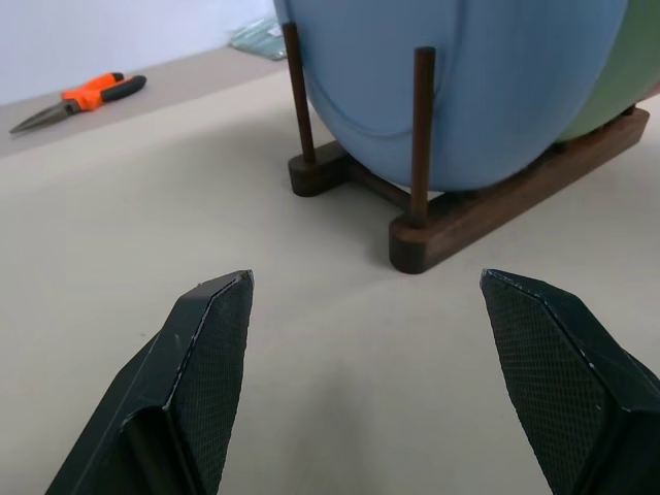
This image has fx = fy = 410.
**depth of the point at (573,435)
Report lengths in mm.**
66 millimeters

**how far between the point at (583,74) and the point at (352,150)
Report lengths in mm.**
112 millimeters

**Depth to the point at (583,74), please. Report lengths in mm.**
134 millimeters

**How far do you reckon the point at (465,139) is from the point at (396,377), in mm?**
94 millimeters

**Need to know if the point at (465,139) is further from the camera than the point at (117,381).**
Yes

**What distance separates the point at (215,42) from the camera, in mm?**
595 millimeters

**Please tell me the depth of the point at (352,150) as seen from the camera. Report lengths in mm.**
220 millimeters

